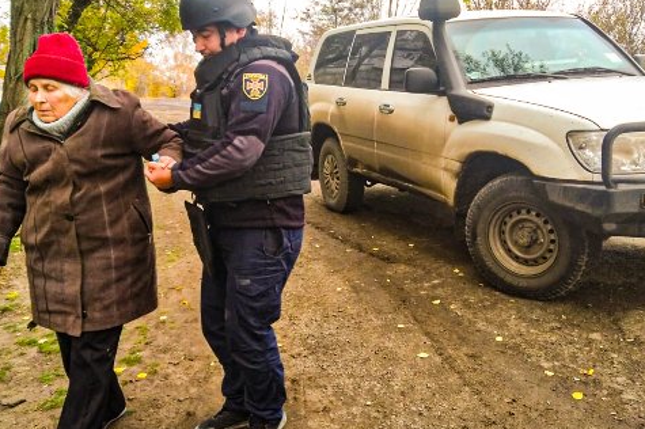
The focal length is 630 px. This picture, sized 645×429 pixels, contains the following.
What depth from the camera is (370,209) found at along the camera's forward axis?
718cm

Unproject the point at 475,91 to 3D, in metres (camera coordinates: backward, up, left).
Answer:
(-4.65, 0.91, -1.14)

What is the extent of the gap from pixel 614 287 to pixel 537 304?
723mm

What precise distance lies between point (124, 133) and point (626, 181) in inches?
110

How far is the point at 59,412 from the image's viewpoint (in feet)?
10.3

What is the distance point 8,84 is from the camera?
4729 millimetres

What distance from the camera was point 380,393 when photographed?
3.25 meters

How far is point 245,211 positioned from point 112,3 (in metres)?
14.3

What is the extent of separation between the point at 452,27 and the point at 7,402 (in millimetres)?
4167

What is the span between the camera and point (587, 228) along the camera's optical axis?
3.92 meters

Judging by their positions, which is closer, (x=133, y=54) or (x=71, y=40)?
(x=71, y=40)

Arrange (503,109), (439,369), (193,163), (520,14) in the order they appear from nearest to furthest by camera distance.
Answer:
(193,163), (439,369), (503,109), (520,14)

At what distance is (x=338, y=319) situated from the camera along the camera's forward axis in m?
4.20

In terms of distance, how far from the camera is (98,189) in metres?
2.50

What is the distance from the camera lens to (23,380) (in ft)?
11.4

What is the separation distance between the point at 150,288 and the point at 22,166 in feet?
2.36

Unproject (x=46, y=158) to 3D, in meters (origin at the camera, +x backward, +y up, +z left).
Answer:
(-2.44, 0.22, 1.08)

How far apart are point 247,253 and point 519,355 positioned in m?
1.90

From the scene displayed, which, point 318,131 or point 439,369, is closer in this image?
point 439,369

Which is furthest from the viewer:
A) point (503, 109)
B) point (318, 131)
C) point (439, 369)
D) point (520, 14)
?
point (318, 131)

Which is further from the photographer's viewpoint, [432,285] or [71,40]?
[432,285]

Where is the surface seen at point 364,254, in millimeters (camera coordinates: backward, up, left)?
(-5536, -352, -370)

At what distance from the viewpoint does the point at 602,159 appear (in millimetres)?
3647
